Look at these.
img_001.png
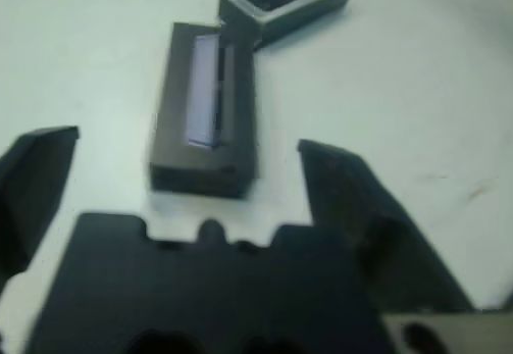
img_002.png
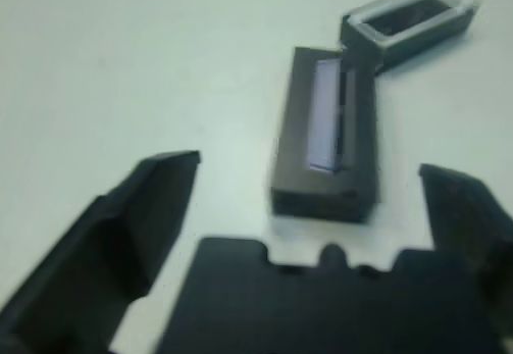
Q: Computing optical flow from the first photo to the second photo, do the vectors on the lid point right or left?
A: right
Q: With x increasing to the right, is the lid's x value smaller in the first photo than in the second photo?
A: yes
